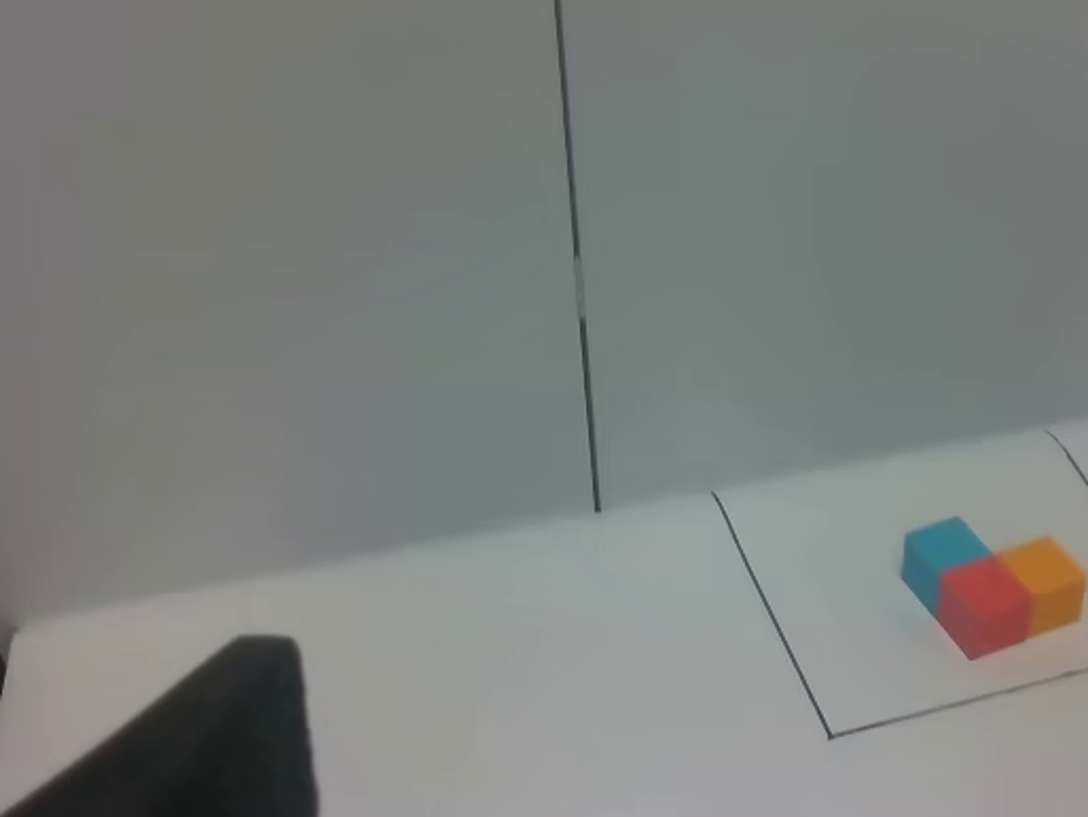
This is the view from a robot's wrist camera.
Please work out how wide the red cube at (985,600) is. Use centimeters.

5.6 cm

